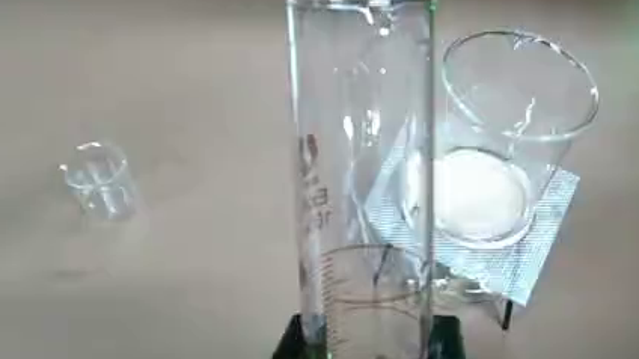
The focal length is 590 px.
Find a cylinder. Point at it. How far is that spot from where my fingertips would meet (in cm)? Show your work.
Where the fingertips would meet: pixel (377, 344), depth ≈ 15.6 cm
Cylinder: pixel (360, 47), depth ≈ 11.6 cm
Ahead = object depth - fingertip depth = 11.6 - 15.6 = -4.0 cm
Right of the fingertips ≈ -0.1 cm
Down from the fingertips ≈ -7.2 cm
Distance = √(ahead² + right² + down²) = √((-4.0)² + (-0.1)² + (-7.2)²) = 8.2 cm
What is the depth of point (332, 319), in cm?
12.9
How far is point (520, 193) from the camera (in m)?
0.429
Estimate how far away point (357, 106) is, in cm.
11.8
